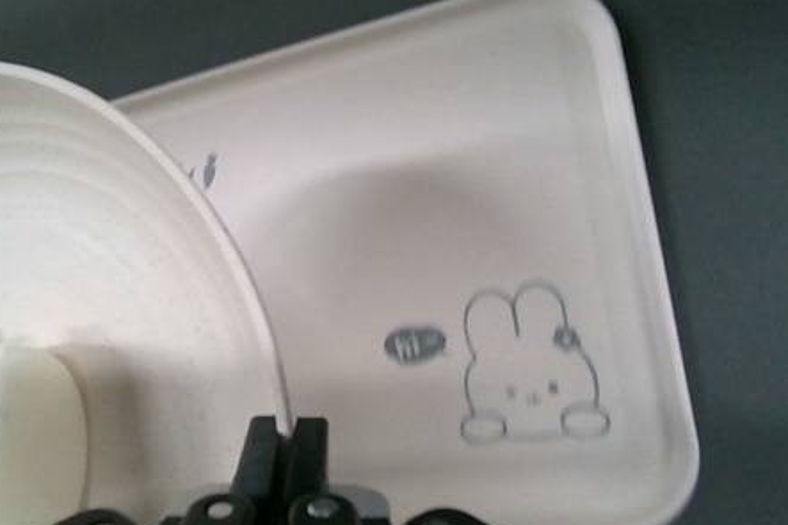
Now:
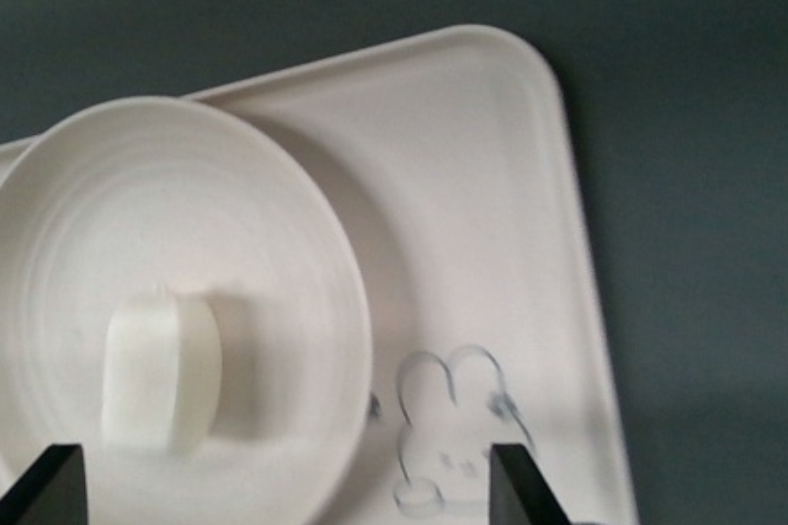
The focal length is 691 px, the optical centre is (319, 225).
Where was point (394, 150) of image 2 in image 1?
[460, 100]
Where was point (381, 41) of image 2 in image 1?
[448, 1]
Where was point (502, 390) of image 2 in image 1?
[565, 323]
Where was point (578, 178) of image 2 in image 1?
[638, 121]
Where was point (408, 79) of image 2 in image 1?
[473, 34]
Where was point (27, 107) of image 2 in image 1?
[116, 75]
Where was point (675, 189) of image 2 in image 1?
[732, 127]
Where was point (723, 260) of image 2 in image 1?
[781, 193]
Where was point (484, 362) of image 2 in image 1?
[548, 297]
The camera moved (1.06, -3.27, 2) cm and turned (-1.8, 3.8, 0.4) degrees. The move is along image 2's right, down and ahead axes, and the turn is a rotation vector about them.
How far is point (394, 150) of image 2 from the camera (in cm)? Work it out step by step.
Match in image 1: (460, 100)
Lens distortion: small
Without the rotation = (460, 100) rotated by (1.8, -3.8, -0.4) degrees = (413, 78)
Parallax in y = 78 - 150 = -72 px
Pixels from centre = 78 - 225 = -147 px
Depth = (focal length * move down - pixels from centre * move ahead) / parallax = (691 * (-3.27) - (-147) * 2) / (-72) = (-2259.57 - (-294)) / (-72) = -1965.57 / (-72) = 27.3 cm
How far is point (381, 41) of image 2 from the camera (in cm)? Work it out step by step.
Match in image 1: (448, 1)
Lens distortion: small
Without the rotation = (448, 1) rotated by (1.8, -3.8, -0.4) degrees = (401, -22)
Parallax in y = -22 - 41 = -63 px
Pixels from centre = -22 - 225 = -247 px
Depth = (focal length * move down - pixels from centre * move ahead) / parallax = (691 * (-3.27) - (-247) * 2) / (-63) = (-2259.57 - (-494)) / (-63) = -1765.57 / (-63) = 28.0 cm
